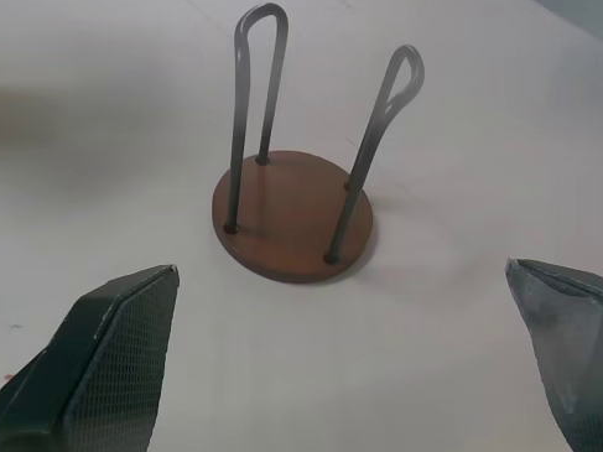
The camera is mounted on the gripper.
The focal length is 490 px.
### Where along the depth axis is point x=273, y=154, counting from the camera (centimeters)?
It's 35.0 cm away.

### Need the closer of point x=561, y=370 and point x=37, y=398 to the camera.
Should be point x=37, y=398.

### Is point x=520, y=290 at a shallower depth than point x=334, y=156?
yes

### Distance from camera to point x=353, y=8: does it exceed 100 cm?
no

